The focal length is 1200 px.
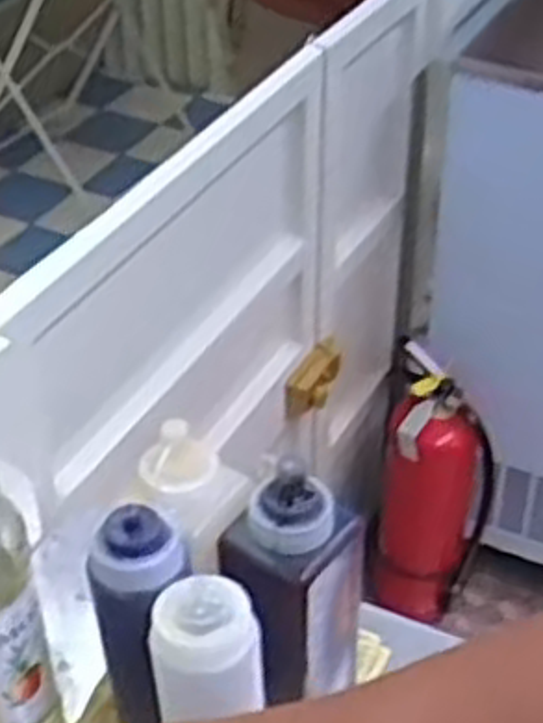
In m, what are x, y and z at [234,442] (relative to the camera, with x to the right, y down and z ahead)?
(-0.049, 0.109, 1.618)

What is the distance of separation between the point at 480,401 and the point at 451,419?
0.183 ft

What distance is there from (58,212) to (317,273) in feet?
5.063

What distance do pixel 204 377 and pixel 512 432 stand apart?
0.481 m

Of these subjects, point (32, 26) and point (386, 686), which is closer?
point (386, 686)

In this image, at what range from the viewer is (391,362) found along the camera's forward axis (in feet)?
5.728

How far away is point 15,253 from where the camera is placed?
284.5 cm

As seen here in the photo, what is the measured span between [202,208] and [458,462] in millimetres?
560

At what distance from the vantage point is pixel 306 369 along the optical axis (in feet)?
5.122

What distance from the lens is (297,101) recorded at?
4.382ft

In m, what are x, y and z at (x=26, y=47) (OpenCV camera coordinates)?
(-0.542, -0.699, 2.812)

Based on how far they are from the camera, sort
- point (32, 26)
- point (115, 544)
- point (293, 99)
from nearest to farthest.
point (115, 544)
point (293, 99)
point (32, 26)

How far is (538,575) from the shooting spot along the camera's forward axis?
1.892 metres

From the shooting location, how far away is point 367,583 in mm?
1794

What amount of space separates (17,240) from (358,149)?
151.1cm

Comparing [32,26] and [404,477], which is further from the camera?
[32,26]

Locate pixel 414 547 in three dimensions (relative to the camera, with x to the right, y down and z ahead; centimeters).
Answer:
(21.3, 27.9, 177.3)

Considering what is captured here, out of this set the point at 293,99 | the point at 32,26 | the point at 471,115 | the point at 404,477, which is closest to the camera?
the point at 293,99

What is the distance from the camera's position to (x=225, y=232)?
55.08 inches

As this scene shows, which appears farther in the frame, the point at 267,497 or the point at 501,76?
the point at 501,76

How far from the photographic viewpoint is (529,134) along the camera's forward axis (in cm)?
144.8

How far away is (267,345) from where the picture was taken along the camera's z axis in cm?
154.3

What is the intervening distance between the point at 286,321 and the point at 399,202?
0.260m
